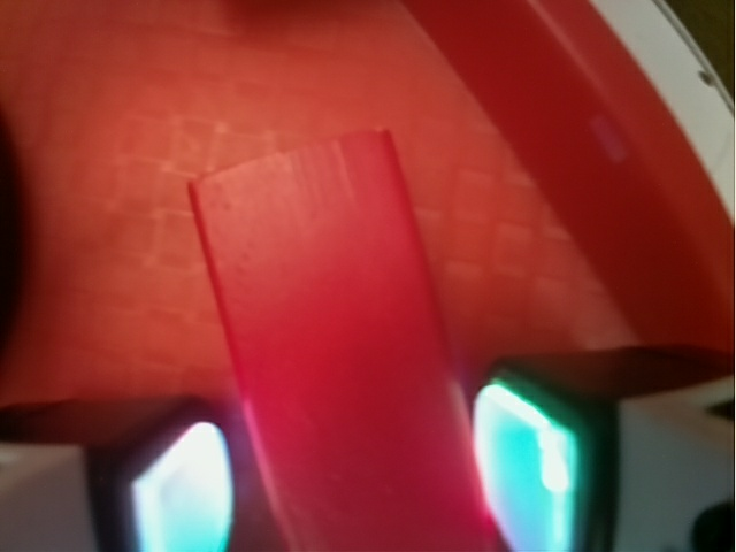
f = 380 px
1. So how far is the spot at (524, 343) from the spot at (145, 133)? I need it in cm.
~8.4 cm
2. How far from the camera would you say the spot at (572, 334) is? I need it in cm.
Roughly 7.4 cm from the viewpoint.
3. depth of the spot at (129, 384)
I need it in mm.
Roughly 70 mm.
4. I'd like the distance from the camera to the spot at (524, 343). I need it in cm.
It's roughly 7.4 cm from the lens.
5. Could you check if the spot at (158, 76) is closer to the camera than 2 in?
No.
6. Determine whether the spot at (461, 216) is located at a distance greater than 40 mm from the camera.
Yes.
